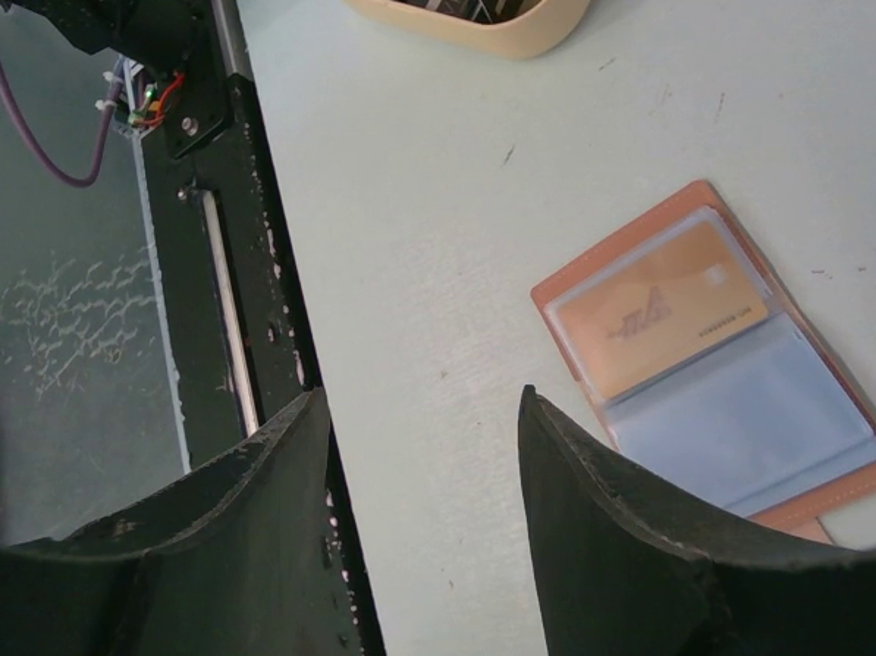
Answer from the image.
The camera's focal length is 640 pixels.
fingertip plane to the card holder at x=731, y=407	0.07m
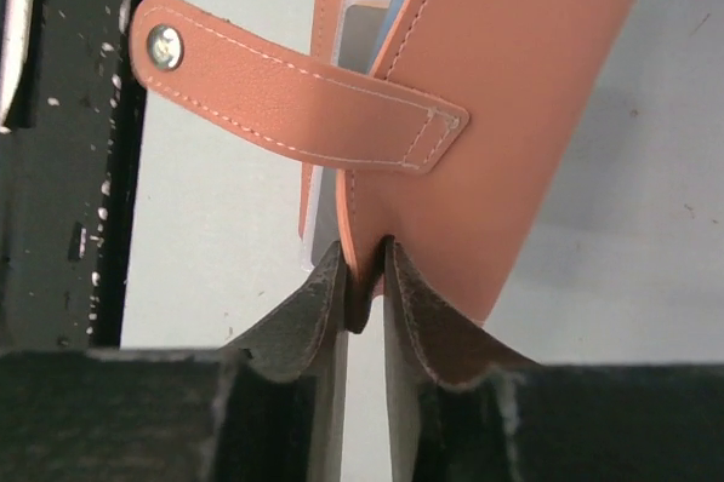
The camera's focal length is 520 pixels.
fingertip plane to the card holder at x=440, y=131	0.01m
